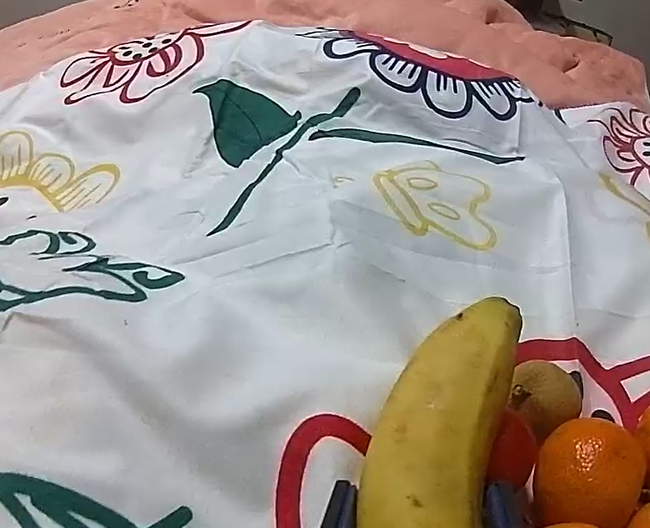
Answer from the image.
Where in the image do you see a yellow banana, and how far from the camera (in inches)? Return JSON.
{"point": [437, 499], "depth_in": 4.1}
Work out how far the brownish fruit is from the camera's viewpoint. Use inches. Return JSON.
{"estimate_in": 6.1}
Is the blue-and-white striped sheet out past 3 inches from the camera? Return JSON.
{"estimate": null}
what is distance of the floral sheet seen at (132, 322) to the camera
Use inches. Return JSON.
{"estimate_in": 6.1}
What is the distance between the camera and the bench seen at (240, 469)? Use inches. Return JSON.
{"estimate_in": null}
